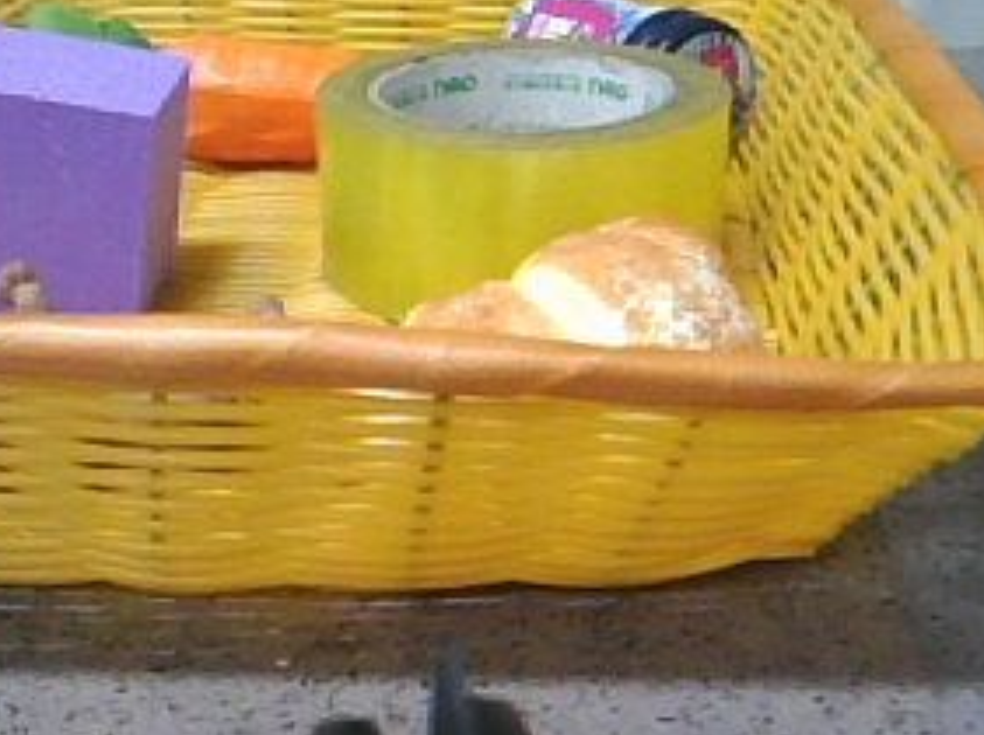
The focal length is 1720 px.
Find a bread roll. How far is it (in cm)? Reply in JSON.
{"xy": [611, 292], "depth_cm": 31.7}
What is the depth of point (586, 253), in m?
0.33
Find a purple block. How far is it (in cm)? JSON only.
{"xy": [47, 162], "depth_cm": 41.3}
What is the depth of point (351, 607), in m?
0.32
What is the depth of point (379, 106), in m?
0.44
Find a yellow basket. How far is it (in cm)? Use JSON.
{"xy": [225, 460], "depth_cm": 28.0}
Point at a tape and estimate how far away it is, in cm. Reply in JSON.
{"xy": [527, 162], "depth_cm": 41.1}
